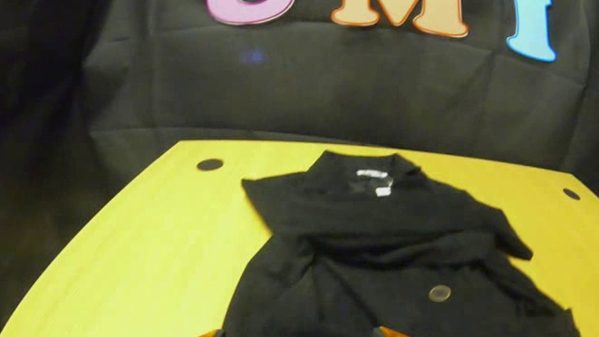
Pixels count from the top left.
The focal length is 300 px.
Check: pixel (216,151) nearer than 20 centimetres to camera? (yes/no)
Answer: no
In this picture, how far from the camera is pixel (135,245), in cm? A rough figure will do. Say it as you would aloud.
Answer: thirty centimetres
Let me know the depth of pixel (143,282). In cm, please. A rough figure will do. Say it as you would aloud.
Answer: twenty-four centimetres
How far away does pixel (394,48) sit from the point where this was shot, in cm? A rough figure will do. Say it as you would aloud.
Answer: sixty-two centimetres
Please identify which of pixel (452,163) and pixel (124,154) is nearest the camera.
Answer: pixel (452,163)
Pixel (200,48) is how far from the camera, in cm? A rough figure will do. Say it as you would aloud.
Answer: seventy centimetres
Say how far pixel (394,48) is from pixel (452,163). In cm, please. A rough figure will do. Say it as you would aloud.
Answer: thirty-five centimetres
How far from pixel (135,245) is pixel (124,154), in cm? A rough figure will do. Say it as you would aloud.
Answer: sixty-five centimetres
